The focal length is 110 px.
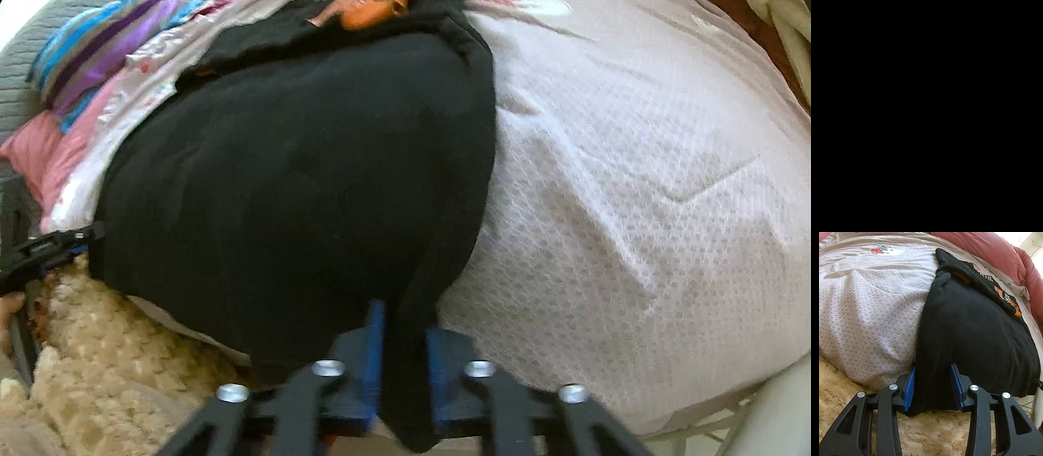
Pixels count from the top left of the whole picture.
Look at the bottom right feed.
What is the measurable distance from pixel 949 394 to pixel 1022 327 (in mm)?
371

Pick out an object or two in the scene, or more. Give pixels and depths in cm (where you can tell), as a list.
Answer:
- black garment [968, 333]: 13.0 cm
- pink duvet [987, 245]
- cream fluffy blanket [826, 396]
- pinkish patterned bedspread [862, 307]: 8.8 cm

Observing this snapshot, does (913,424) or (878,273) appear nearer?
(913,424)

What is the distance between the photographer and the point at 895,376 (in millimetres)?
98

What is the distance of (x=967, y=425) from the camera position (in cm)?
14.0

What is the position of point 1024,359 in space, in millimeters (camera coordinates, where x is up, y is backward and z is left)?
(-38, -187, -220)

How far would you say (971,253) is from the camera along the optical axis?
44.7 centimetres

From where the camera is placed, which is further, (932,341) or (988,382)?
(988,382)

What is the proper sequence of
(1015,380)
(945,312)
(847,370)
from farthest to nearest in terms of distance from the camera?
(1015,380), (945,312), (847,370)

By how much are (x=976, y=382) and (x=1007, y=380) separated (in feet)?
0.265

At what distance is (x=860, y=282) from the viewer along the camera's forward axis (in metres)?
0.100

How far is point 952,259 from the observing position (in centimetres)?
24.5

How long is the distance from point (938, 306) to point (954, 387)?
0.088 metres

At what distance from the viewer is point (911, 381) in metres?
0.086

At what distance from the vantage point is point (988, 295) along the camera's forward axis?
235 millimetres

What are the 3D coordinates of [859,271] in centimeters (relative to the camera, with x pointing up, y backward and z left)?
(10.4, -10.7, 10.5)

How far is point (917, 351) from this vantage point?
0.103 metres

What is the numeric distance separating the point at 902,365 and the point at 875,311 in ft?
0.194
